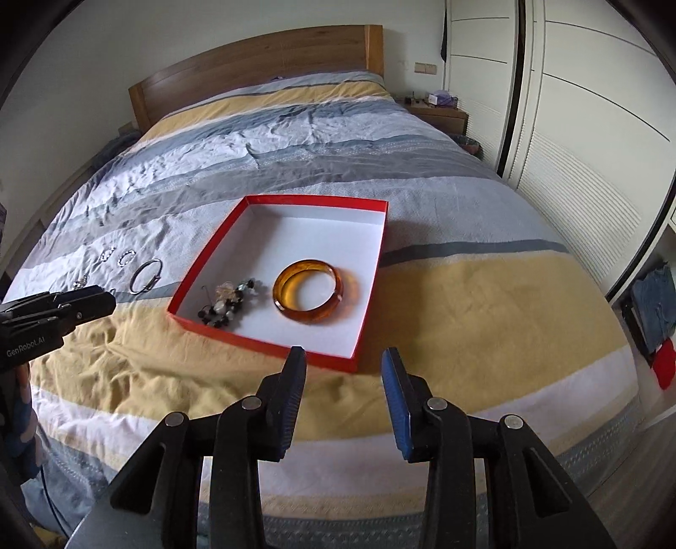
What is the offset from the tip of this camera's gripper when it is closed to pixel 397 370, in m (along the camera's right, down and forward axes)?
(0.020, -0.004, -0.032)

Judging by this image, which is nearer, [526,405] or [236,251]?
[526,405]

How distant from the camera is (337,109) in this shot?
0.899 meters

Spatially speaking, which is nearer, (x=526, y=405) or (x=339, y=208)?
(x=526, y=405)

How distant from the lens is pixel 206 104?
1.073m

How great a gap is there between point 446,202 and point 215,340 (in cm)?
37.2

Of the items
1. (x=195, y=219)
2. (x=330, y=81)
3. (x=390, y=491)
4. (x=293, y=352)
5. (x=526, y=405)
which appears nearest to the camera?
(x=293, y=352)

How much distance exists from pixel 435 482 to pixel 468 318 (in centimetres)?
21.8

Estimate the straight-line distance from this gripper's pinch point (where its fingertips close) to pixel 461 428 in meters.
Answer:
0.074

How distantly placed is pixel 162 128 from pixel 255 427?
5.738 ft

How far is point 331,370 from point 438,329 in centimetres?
10.8

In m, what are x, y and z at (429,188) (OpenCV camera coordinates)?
(0.144, -0.165, 0.398)

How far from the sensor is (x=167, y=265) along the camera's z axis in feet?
1.064

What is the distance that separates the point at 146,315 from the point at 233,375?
170mm

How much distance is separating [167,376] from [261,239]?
0.213m

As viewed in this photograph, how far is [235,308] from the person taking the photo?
10.54 inches

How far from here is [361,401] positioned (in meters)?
0.200

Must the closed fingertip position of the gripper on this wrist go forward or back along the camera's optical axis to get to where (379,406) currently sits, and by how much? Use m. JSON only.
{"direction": "forward", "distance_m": 0.066}

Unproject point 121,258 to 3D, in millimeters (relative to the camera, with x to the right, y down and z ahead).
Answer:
(-417, -54, 352)

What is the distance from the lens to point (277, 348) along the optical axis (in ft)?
0.694

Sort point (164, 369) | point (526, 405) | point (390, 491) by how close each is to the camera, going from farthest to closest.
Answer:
1. point (164, 369)
2. point (526, 405)
3. point (390, 491)

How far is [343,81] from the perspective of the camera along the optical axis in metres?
1.118

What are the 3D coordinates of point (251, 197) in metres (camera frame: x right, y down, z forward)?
(-0.135, -0.131, 0.347)

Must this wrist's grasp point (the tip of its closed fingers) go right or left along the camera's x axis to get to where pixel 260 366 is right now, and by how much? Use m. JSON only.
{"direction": "left", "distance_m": 0.079}

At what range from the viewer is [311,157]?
51.5 cm

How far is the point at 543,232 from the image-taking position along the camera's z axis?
1.086ft

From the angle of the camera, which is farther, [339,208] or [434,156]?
[434,156]
